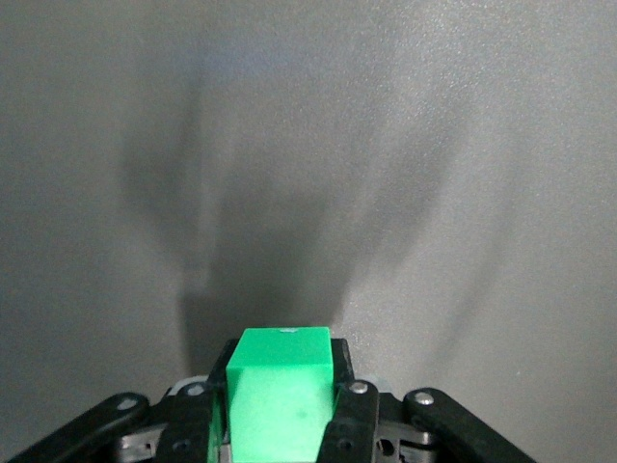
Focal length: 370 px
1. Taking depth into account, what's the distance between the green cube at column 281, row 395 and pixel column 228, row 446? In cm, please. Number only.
2.8
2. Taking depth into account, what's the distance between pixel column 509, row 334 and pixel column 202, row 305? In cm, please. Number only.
14.9
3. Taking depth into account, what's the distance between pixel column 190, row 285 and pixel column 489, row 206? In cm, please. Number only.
14.3
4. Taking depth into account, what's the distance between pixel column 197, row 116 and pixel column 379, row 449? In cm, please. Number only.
14.3
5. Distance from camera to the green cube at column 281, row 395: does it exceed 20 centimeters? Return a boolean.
False
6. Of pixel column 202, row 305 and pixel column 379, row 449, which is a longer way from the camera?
pixel column 202, row 305
